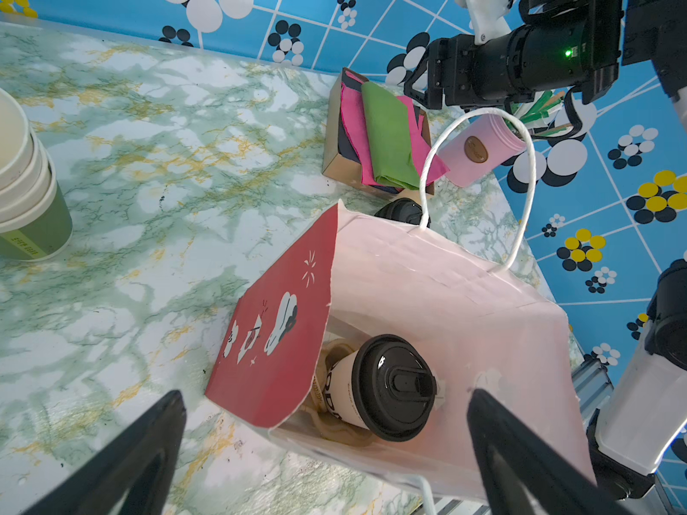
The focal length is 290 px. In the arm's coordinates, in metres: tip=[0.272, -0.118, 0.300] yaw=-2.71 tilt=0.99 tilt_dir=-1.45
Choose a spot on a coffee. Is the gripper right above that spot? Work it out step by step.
Coffee: at (380, 387)
Where the gripper would land: (294, 402)
Error right in the picture: about 0.126 m
Error up in the picture: about 0.007 m
Picture right, in the arm's axes = (cos(yaw), sin(yaw)) = (cos(-2.71), sin(-2.71)) = (-0.908, -0.418)
Picture up, in the arm's axes = (-sin(yaw), cos(yaw)) = (0.418, -0.908)
Move = error right * picture right + error up * picture up = 0.126 * (-0.908, -0.418) + 0.007 * (0.418, -0.908) = (-0.111, -0.059) m
Goal = tip + move = (0.272, -0.118) + (-0.111, -0.059) = (0.161, -0.177) m
Length of the move = sqrt((-0.111)^2 + (-0.059)^2) = 0.126 m
Lined up (within 0.02 m)? 0.126 >= 0.02, so no
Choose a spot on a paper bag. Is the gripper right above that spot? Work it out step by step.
Paper bag: at (377, 274)
Where the gripper would land: (294, 402)
Error right in the picture: about 0.099 m
Error up in the picture: about 0.089 m
Picture right, in the arm's axes = (cos(yaw), sin(yaw)) = (cos(-2.71), sin(-2.71)) = (-0.908, -0.418)
Picture up, in the arm's axes = (-sin(yaw), cos(yaw)) = (0.418, -0.908)
Move = error right * picture right + error up * picture up = 0.099 * (-0.908, -0.418) + 0.089 * (0.418, -0.908) = (-0.053, -0.122) m
Goal = tip + move = (0.272, -0.118) + (-0.053, -0.122) = (0.219, -0.240) m
Length of the move = sqrt((-0.053)^2 + (-0.122)^2) = 0.133 m
Lined up (within 0.02 m)? 0.133 >= 0.02, so no
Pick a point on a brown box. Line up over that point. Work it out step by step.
Brown box: at (342, 167)
Where the gripper would land: (294, 402)
Error right in the picture: about 0.150 m
Error up in the picture: about 0.318 m
Picture right, in the arm's axes = (cos(yaw), sin(yaw)) = (cos(-2.71), sin(-2.71)) = (-0.908, -0.418)
Picture up, in the arm's axes = (-sin(yaw), cos(yaw)) = (0.418, -0.908)
Move = error right * picture right + error up * picture up = 0.150 * (-0.908, -0.418) + 0.318 * (0.418, -0.908) = (-0.003, -0.351) m
Goal = tip + move = (0.272, -0.118) + (-0.003, -0.351) = (0.269, -0.469) m
Length of the move = sqrt((-0.003)^2 + (-0.351)^2) = 0.351 m
Lined up before moving (within 0.02 m)? 0.351 >= 0.02, so no
